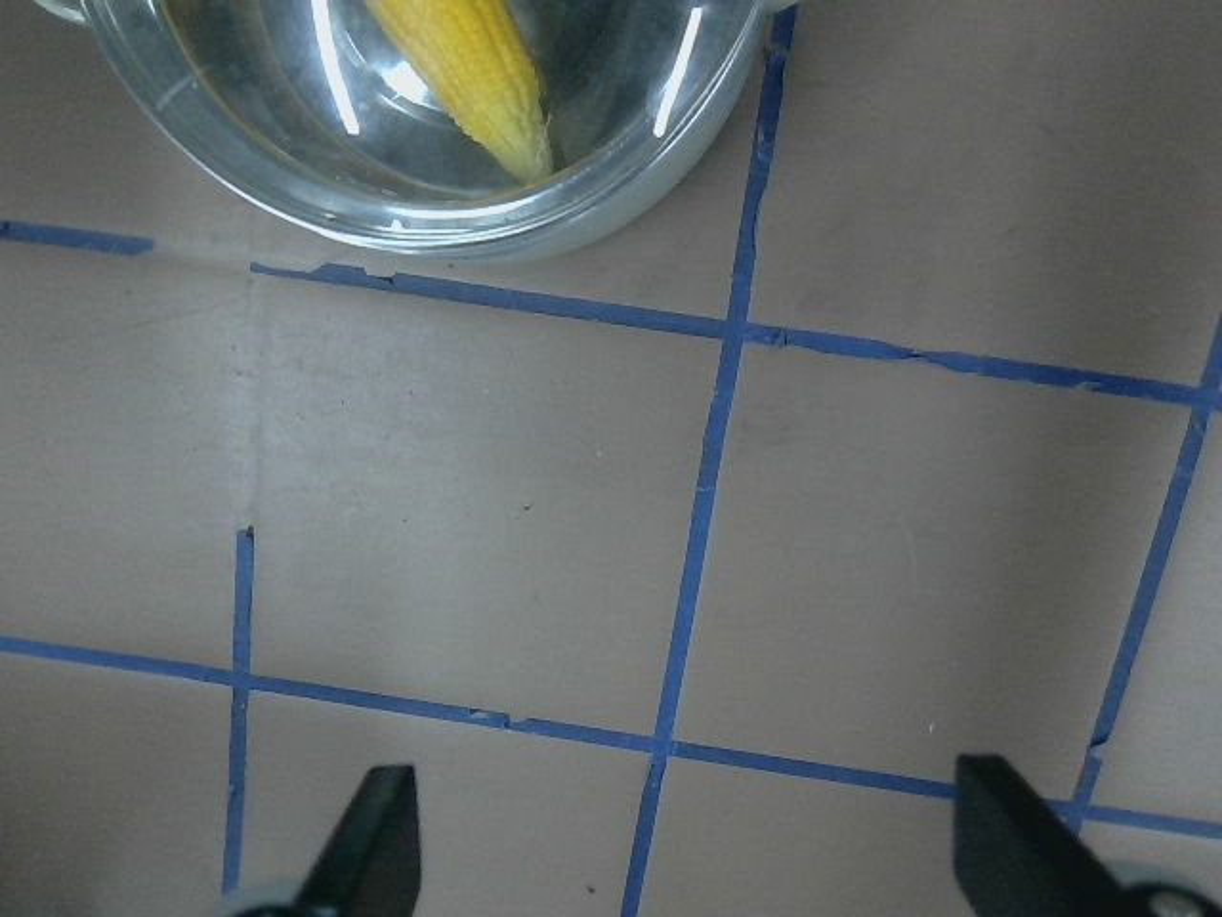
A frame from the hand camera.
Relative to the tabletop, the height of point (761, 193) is 0.0 inches.
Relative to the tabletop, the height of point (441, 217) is 5.1 inches.
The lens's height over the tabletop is 17.6 inches.
